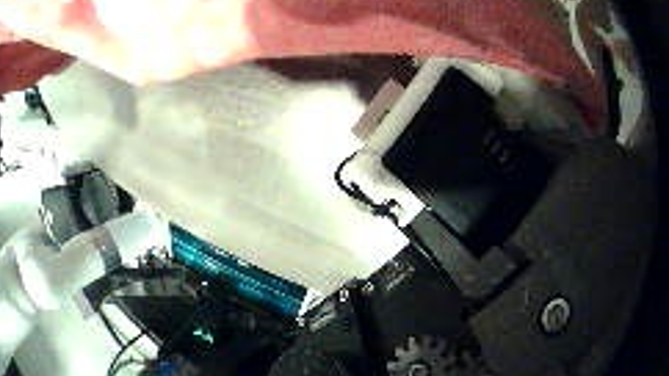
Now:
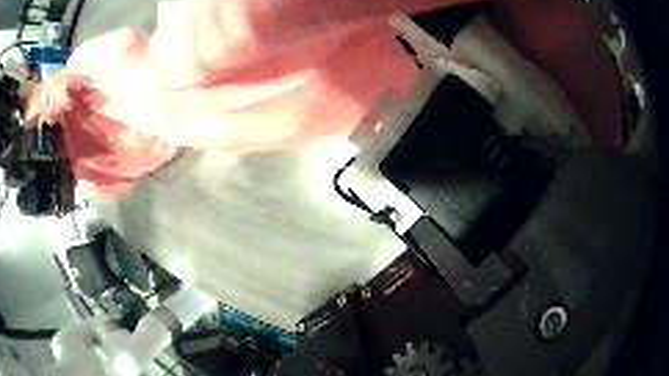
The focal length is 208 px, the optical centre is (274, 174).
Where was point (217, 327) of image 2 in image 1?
[171, 268]
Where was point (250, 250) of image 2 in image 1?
[195, 111]
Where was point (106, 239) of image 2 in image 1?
[82, 184]
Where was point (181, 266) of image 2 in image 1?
[122, 166]
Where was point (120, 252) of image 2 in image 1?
[95, 198]
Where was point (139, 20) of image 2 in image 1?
out of view
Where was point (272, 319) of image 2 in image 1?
[220, 234]
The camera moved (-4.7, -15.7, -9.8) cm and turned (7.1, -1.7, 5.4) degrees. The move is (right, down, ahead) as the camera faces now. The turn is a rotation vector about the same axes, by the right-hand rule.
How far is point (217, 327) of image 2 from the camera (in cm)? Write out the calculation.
Same point in image 1: (171, 268)
Lens distortion: too large to triangulate
Depth by eye: about 55.3 cm
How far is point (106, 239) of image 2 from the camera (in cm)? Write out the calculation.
Same point in image 1: (82, 184)
Lens distortion: too large to triangulate
Depth by eye: about 129.1 cm
